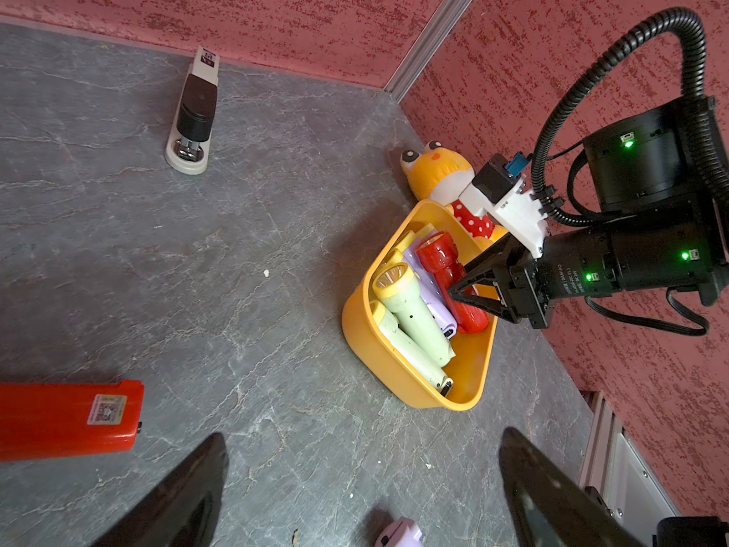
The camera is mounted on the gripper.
- Work out how far point <548, 394> is from the camera's viewpoint. I need it in cm. Answer in JSON.
- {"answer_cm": 50.2}
- Is point <505, 117> further back in the scene than point <542, 216>? Answer in JSON.
- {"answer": true}
- Work out how far point <177, 517> is from the camera's viewpoint. I need it in cm. Answer in JSON.
- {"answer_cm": 7.0}
- Can you tell me whether point <480, 121> or point <655, 103> is closer to the camera? Answer in JSON.
- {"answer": "point <655, 103>"}
